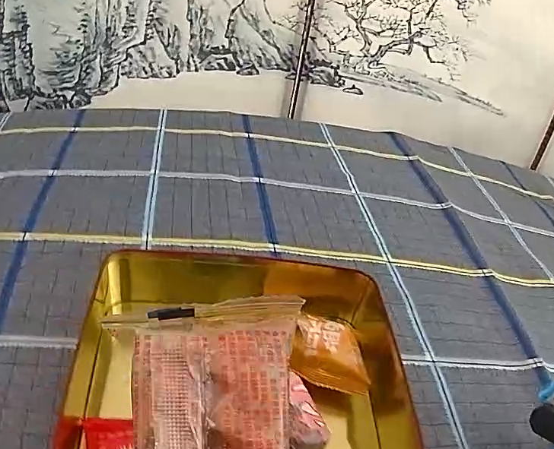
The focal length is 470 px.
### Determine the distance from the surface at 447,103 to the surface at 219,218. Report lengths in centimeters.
approximately 55.2 centimeters

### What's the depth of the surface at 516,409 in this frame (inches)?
approximately 12.0 inches

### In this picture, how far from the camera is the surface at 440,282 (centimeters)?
approximately 40.5 centimeters

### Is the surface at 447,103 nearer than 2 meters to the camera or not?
yes

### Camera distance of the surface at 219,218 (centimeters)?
approximately 41.6 centimeters

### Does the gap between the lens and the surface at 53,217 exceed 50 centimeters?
no

